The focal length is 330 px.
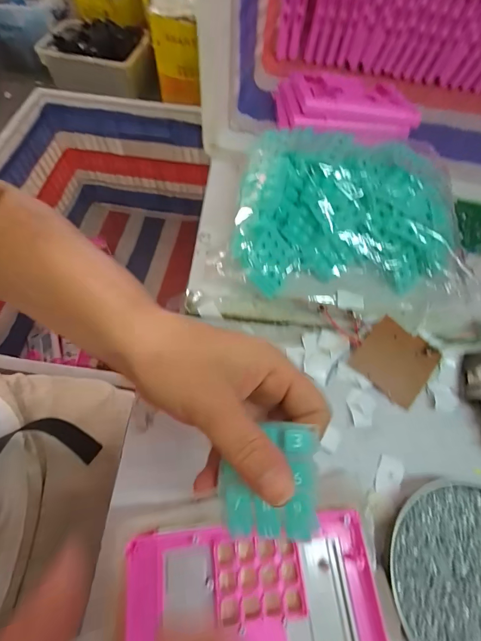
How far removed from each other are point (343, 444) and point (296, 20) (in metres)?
0.673

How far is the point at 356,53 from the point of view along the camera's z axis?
22.67 inches

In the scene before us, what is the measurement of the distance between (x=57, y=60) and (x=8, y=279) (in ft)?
6.231

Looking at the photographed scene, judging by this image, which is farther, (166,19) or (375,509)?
(166,19)

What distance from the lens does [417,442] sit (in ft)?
1.009

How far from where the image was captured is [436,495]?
277 millimetres

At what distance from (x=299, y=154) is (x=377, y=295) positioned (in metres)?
0.176

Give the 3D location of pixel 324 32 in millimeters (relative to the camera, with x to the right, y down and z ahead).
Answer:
(140, -479, 548)

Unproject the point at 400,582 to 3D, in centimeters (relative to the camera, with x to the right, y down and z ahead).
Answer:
(12.0, 19.6, 24.7)

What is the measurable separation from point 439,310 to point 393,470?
0.181 m

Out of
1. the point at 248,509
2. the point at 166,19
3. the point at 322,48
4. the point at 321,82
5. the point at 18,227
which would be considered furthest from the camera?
the point at 166,19

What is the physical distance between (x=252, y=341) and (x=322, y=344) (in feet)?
0.600

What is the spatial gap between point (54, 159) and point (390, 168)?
3.624ft

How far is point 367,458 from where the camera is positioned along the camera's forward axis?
299 millimetres

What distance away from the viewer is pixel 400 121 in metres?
0.441

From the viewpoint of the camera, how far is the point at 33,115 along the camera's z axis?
0.955 m

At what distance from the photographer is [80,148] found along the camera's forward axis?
111.5cm

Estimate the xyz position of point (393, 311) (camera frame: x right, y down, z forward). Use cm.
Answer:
(16.8, -1.0, 36.2)

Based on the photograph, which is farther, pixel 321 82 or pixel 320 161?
pixel 321 82

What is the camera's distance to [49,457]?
352 mm

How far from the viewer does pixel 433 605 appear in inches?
9.47

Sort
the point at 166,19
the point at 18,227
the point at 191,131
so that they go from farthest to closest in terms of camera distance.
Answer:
the point at 166,19
the point at 191,131
the point at 18,227

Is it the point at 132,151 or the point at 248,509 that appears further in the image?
the point at 132,151
